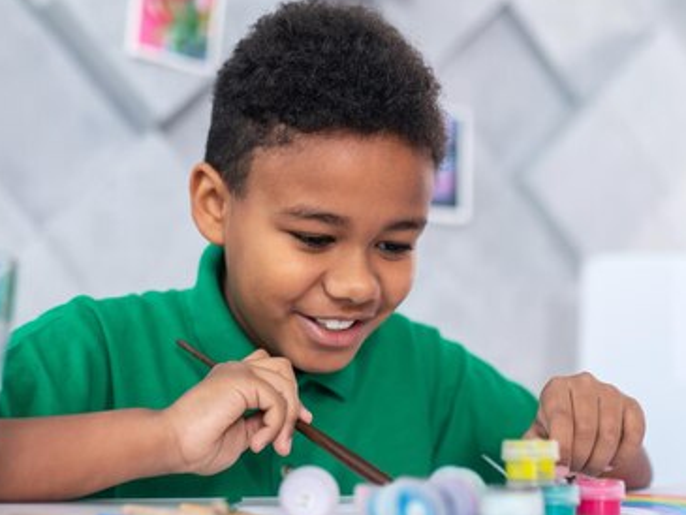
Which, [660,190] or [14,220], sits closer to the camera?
[14,220]

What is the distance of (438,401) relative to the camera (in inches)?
41.6

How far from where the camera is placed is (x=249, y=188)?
0.92 metres

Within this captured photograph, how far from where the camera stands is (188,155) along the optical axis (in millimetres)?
1553

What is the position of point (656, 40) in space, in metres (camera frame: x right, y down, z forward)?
(0.49, -0.34, 1.98)

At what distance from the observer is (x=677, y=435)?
1562mm

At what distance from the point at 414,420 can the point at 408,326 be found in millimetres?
115

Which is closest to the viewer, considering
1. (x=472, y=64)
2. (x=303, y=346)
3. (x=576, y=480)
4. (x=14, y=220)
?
(x=576, y=480)

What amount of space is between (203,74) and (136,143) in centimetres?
12

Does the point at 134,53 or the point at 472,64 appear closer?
the point at 134,53

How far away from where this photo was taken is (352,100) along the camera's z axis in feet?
2.88

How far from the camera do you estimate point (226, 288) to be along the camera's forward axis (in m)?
0.99

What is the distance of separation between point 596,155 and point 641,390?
1.46 ft

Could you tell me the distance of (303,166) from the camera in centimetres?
87

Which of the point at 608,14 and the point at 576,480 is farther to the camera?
the point at 608,14

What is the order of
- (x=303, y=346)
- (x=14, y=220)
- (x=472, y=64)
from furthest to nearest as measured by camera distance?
(x=472, y=64)
(x=14, y=220)
(x=303, y=346)

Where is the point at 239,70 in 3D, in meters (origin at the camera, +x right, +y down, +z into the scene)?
(-0.08, -0.15, 0.97)

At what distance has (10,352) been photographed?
2.75 ft

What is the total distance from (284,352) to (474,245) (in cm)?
90

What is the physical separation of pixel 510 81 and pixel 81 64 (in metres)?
0.67

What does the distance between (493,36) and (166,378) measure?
3.51 ft

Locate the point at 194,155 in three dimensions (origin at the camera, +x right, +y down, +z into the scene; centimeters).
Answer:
(-19, -13, 156)

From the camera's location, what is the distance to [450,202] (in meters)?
1.76
